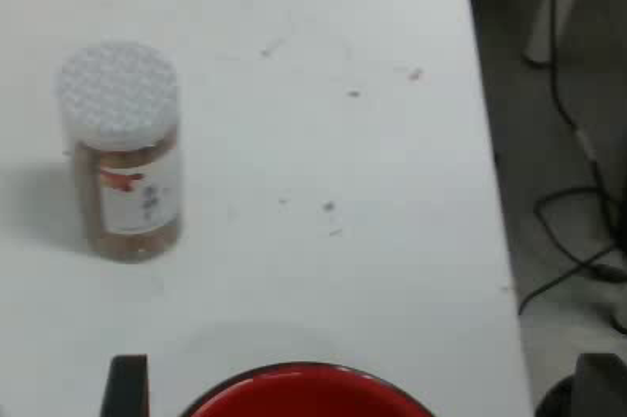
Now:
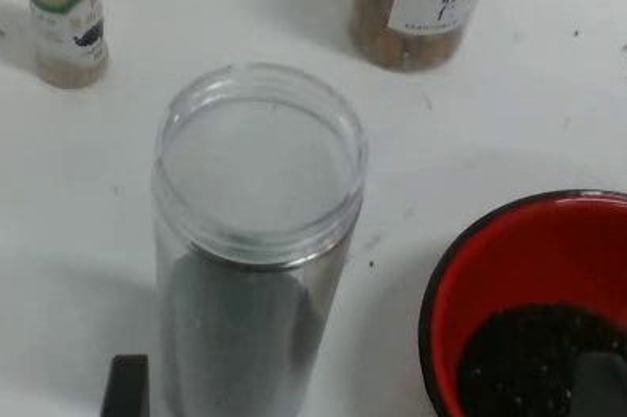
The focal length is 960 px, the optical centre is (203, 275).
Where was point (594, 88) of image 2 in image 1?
[301, 249]
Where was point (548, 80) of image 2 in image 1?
[261, 248]
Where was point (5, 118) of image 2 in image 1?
out of view
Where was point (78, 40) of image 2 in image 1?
out of view
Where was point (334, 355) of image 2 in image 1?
out of view
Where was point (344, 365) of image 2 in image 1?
out of view
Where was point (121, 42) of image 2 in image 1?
out of view
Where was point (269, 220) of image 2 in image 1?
out of view
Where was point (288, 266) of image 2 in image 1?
out of view
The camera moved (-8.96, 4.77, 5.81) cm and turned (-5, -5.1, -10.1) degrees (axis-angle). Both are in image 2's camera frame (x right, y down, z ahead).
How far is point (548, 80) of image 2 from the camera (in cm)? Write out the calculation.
Same point in image 1: (261, 248)
Lens distortion: small
Corrected for the turn = (261, 248) rotated by (5, 5.1, 10.1) degrees = (359, 182)
Shift in x = 359 − 548 = -189 px
Pixels from centre = 359 − 203 = 156 px
Depth = (focal length × move right − pixels from centre × move ahead) ÷ shift = (960 × (-8.96) − 156 × 5.81) ÷ (-189) = (-8601.6 − 906.36) ÷ (-189) = -9507.96 ÷ (-189) = 50.3 cm
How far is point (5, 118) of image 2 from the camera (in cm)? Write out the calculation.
Same point in image 1: out of view, so can't triangulate
Estimated depth ≈ 49.2 cm
